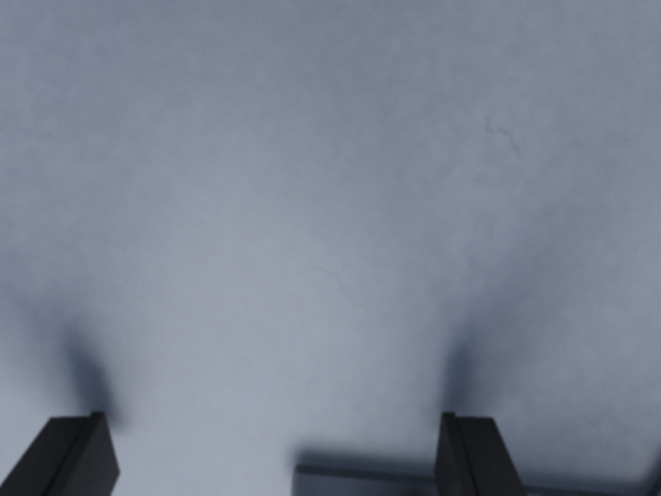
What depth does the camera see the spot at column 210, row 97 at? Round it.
Roughly 0.07 m.
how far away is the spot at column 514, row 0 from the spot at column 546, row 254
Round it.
Roughly 0.04 m.
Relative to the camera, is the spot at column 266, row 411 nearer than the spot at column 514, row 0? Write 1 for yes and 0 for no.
0
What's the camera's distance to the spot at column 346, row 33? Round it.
Roughly 0.07 m.
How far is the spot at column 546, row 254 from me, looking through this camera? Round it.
Roughly 0.09 m.
